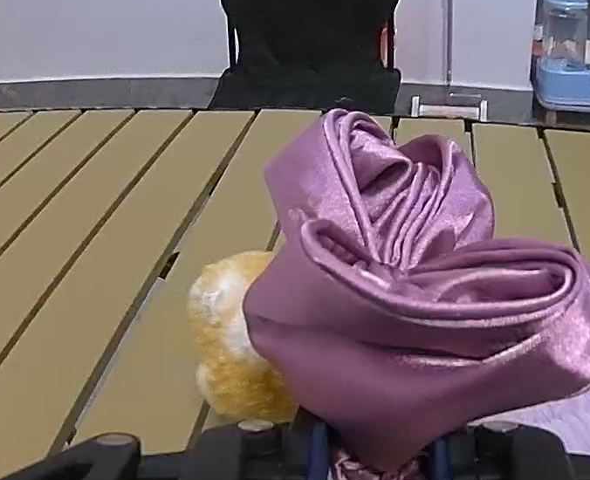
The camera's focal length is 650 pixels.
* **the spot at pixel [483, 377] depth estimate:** 10.7 centimetres
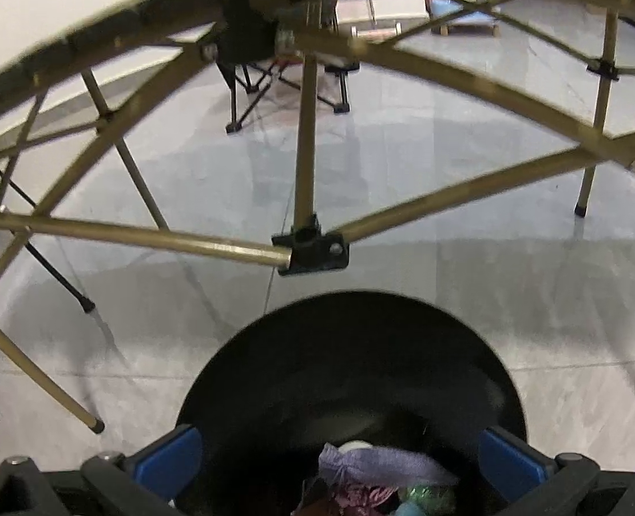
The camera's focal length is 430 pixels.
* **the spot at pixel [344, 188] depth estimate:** 87.7 centimetres
